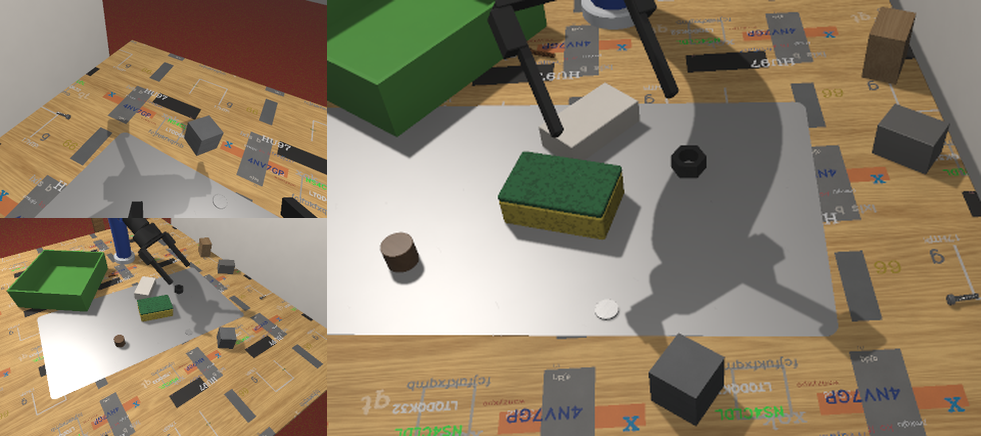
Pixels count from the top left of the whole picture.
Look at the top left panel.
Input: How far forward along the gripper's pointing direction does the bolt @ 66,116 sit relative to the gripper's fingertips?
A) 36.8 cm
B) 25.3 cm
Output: B
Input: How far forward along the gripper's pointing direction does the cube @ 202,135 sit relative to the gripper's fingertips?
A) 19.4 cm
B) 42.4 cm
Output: A
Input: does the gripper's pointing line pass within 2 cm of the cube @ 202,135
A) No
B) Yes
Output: A
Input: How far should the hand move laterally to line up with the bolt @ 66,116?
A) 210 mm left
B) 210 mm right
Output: A
